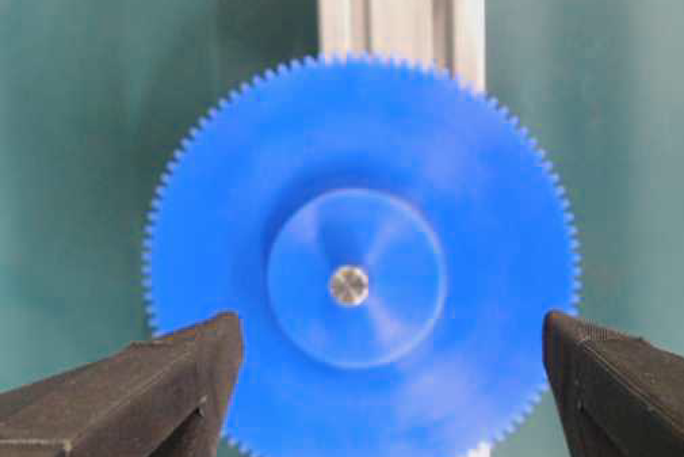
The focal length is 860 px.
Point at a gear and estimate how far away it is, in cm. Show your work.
Position in the image: (359, 205)
Opposite edges: (242, 88), (485, 441)
Size in the image = √((485 - 242)² + (441 - 88)²) = 429 px
Real size ≈ 14.6 cm
Depth = focal length × real size / size in the image = 860 × 14.6 / 429 = 29.3 cm
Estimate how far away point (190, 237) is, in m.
0.294
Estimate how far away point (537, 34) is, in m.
0.329
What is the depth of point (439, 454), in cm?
30.1
